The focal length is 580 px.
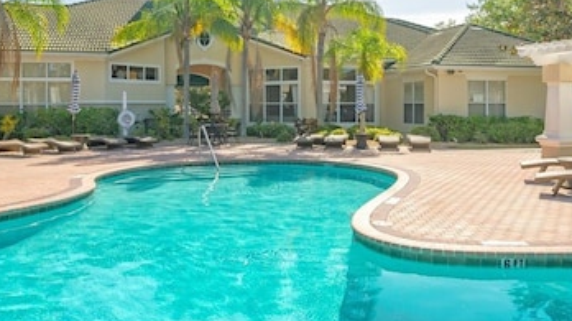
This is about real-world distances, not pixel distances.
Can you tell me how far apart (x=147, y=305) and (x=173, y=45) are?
2303cm

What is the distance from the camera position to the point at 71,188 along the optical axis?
43.3 ft

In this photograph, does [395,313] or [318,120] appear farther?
[318,120]

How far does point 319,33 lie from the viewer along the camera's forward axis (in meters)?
25.5

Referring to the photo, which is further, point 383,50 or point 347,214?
point 383,50

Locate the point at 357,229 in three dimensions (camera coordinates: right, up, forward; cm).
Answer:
(110, -105, 896)

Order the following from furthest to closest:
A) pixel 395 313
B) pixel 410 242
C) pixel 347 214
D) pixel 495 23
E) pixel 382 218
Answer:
1. pixel 495 23
2. pixel 347 214
3. pixel 382 218
4. pixel 410 242
5. pixel 395 313

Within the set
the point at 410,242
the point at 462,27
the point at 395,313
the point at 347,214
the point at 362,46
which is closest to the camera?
the point at 395,313

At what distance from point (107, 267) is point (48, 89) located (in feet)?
66.9

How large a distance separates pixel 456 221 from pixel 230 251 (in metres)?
3.65

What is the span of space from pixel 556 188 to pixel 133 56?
21.2 m

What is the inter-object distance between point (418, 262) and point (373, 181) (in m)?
8.36

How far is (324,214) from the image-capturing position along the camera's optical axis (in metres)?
11.8

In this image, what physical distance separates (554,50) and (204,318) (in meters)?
13.9

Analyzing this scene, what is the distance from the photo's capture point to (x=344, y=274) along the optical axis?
8.05 m

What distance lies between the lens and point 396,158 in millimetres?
19233

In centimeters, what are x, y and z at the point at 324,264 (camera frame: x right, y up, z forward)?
(57, -149, 853)

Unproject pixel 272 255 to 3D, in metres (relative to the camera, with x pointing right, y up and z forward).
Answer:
(-0.21, -1.45, 9.02)

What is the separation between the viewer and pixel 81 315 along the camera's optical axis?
6906 millimetres

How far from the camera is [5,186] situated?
43.9 ft

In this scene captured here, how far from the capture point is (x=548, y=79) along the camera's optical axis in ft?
56.5

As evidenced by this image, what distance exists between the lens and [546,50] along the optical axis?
1667 centimetres

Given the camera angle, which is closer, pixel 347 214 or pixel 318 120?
pixel 347 214
